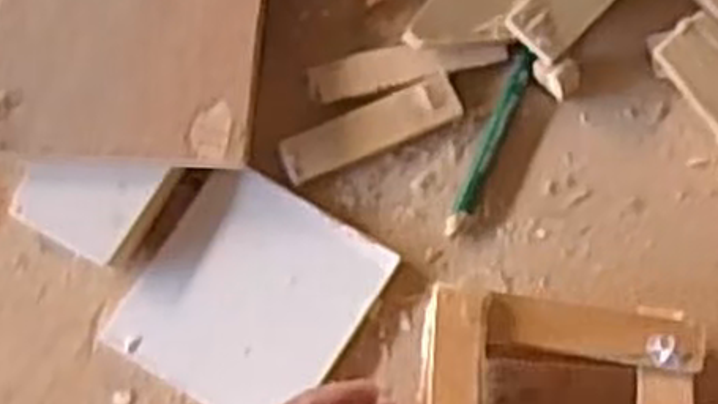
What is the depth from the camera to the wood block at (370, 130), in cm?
45.5
